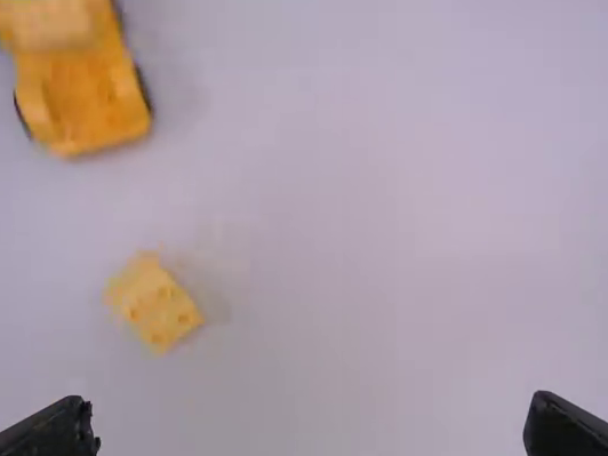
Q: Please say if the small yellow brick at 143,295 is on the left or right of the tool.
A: left
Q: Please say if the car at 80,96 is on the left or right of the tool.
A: left
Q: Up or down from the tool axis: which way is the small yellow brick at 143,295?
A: down
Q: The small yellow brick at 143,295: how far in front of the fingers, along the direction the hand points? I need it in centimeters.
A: 12.2
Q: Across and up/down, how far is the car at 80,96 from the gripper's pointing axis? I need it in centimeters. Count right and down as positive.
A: [-11.2, -4.8]
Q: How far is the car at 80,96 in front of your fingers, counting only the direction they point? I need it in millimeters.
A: 158
